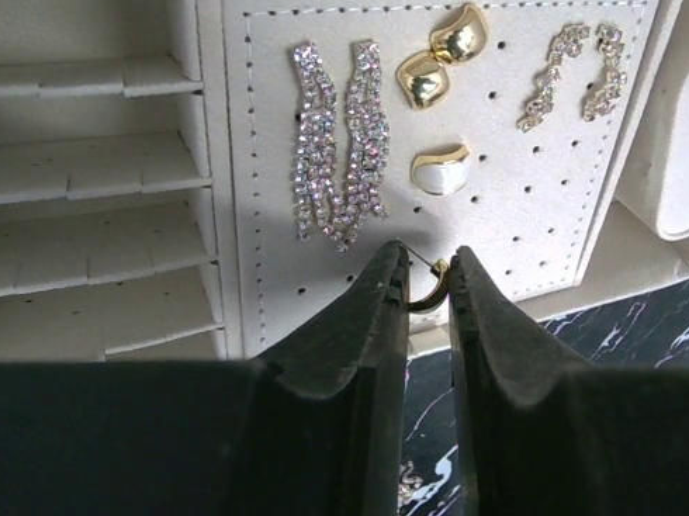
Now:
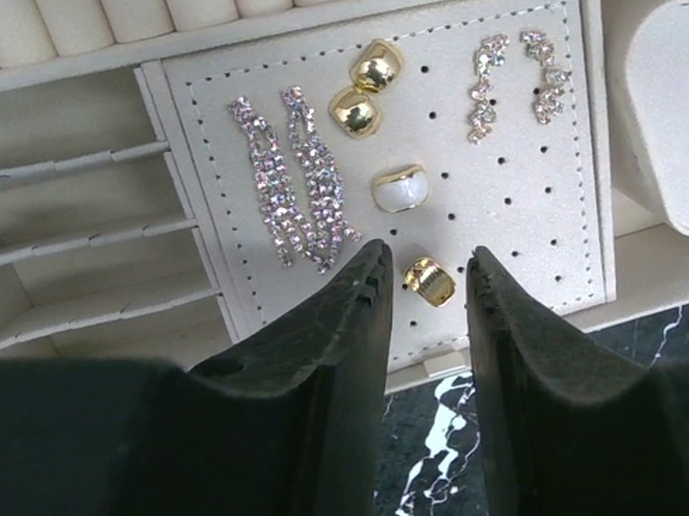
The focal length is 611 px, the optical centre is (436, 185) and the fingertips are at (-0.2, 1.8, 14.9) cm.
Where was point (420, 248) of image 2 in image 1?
[438, 228]
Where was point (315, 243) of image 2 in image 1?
[341, 219]
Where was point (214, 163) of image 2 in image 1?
[253, 117]
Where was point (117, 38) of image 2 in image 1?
out of view
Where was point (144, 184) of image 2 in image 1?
[123, 119]
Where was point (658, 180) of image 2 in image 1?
[662, 189]
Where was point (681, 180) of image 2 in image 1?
[677, 190]
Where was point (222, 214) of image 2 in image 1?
[247, 176]
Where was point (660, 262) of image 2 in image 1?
[619, 251]
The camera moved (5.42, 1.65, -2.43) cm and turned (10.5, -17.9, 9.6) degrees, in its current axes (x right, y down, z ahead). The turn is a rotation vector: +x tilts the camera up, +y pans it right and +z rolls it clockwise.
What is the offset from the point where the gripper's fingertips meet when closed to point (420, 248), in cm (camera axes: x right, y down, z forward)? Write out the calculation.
Match in image 1: (438, 228)
Lens distortion: small
Without the rotation = (438, 228) rotated by (-10.5, 17.9, -9.6) degrees = (656, 331)
Disparity in x = 656 - 420 = 236 px
Pixels from centre = 656 - 436 = 220 px
Depth = (focal length * move right - pixels from centre * move ahead) / disparity = (611 * 5.42 - 220 * (-2.43)) / 236 = (3311.62 - (-534.6)) / 236 = 3846.22 / 236 = 16.3 cm
Right of the camera = (x - centre x) * depth / focal length = (420 - 436) * 16.3 / 611 = -0.4 cm
Down from the camera = (y - centre y) * depth / focal length = (248 - 185) * 16.3 / 611 = 1.7 cm
From the fingertips = (right, down, depth) - fingertips = (-0.4, 1.7, 16.3) - (-0.2, 1.8, 14.9) = (-0.2, -0.1, 1.4) cm
Would the fingertips close on that exact spot? maybe
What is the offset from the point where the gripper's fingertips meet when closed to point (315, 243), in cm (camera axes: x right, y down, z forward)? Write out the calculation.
Match in image 1: (341, 219)
Lens distortion: small
Without the rotation = (341, 219) rotated by (-10.5, 17.9, -9.6) degrees = (550, 334)
Disparity in x = 550 - 315 = 235 px
Pixels from centre = 550 - 436 = 114 px
Depth = (focal length * move right - pixels from centre * move ahead) / disparity = (611 * 5.42 - 114 * (-2.43)) / 235 = (3311.62 - (-277.02)) / 235 = 3588.64 / 235 = 15.3 cm
Right of the camera = (x - centre x) * depth / focal length = (315 - 436) * 15.3 / 611 = -3.0 cm
Down from the camera = (y - centre y) * depth / focal length = (243 - 185) * 15.3 / 611 = 1.5 cm
From the fingertips = (right, down, depth) - fingertips = (-3.0, 1.5, 15.3) - (-0.2, 1.8, 14.9) = (-2.8, -0.3, 0.4) cm
Would the fingertips close on that exact spot? maybe
